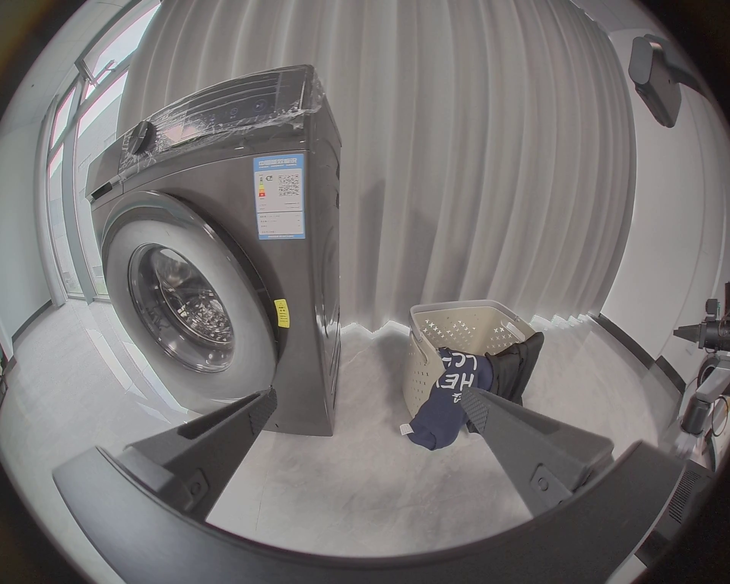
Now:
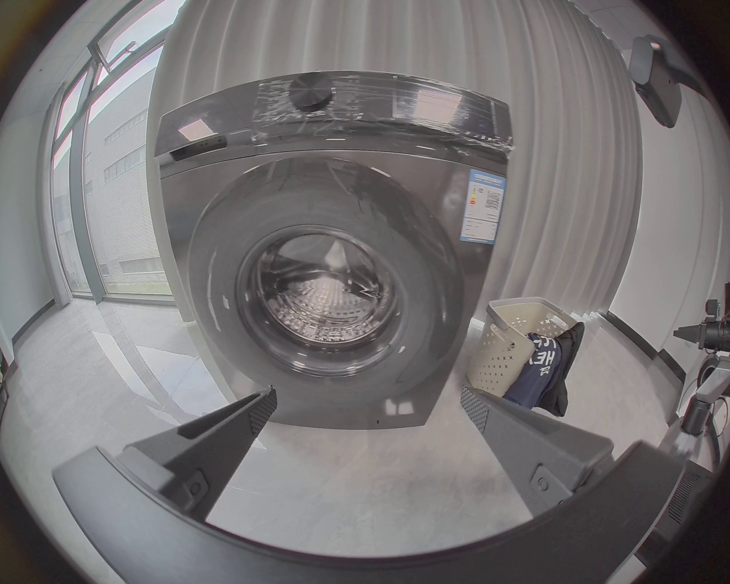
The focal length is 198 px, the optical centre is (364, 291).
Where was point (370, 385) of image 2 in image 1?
[232, 385]
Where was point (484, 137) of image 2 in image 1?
[258, 118]
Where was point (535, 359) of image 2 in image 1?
[443, 382]
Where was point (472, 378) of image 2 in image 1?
[404, 392]
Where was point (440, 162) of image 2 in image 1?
[220, 163]
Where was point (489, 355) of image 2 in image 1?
[412, 367]
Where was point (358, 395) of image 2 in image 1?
[230, 394]
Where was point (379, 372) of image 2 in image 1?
[234, 374]
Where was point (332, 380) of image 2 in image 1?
[210, 377]
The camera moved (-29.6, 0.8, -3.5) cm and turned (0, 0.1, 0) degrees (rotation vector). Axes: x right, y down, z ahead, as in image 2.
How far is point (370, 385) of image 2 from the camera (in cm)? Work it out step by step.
In image 1: (232, 385)
Lens distortion: too large to triangulate
Estimated depth ≈ 38.5 cm
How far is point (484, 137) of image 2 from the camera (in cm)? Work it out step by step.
In image 1: (258, 118)
Lens distortion: too large to triangulate
Estimated depth ≈ 20.6 cm
